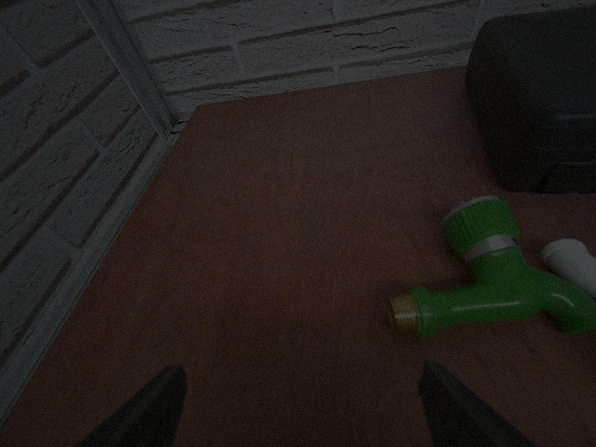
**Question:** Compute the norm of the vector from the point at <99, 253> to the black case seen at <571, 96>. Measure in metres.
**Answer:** 0.432

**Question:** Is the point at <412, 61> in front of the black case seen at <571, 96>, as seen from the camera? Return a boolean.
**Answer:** False

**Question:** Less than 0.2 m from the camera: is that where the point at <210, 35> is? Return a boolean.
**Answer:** False

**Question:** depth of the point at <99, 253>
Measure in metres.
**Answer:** 0.279

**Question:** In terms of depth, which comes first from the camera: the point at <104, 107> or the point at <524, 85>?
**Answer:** point at <524, 85>

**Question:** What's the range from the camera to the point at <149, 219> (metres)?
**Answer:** 0.300

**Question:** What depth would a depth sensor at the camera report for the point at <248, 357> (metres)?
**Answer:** 0.172

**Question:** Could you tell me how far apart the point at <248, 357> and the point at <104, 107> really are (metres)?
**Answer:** 0.320

